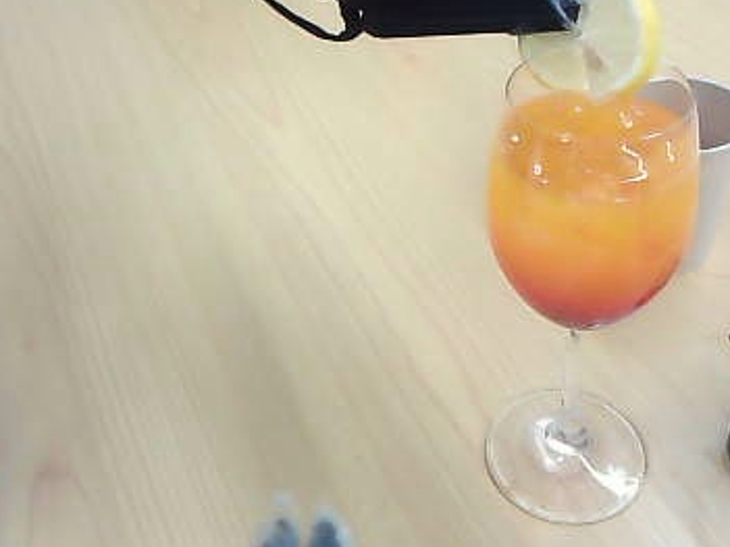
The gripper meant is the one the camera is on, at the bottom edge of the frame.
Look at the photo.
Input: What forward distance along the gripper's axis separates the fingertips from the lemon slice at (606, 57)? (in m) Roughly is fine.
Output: Looks like 0.25 m.
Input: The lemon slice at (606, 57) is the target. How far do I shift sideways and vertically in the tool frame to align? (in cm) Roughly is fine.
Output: Move the gripper 8 cm right and 6 cm down.
